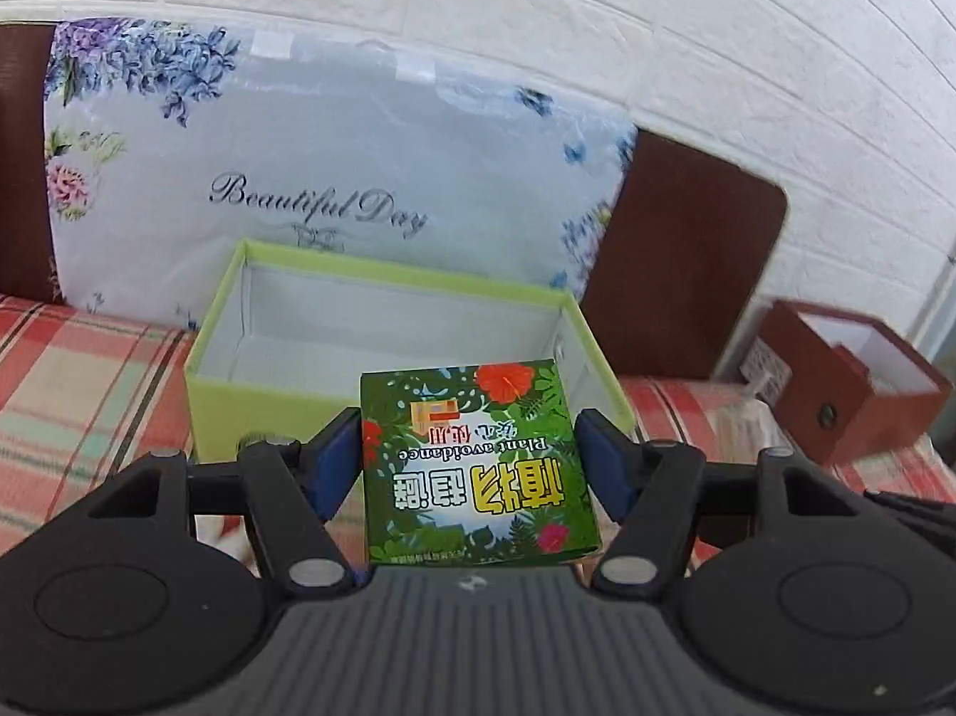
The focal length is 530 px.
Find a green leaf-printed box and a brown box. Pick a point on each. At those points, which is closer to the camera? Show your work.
Green leaf-printed box: at (472, 467), depth ≈ 12.6 cm
Brown box: at (848, 391), depth ≈ 42.9 cm
Comparison: 12.6 < 42.9
Answer: green leaf-printed box
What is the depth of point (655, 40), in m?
0.396
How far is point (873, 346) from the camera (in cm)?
62.8
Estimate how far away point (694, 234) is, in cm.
47.2
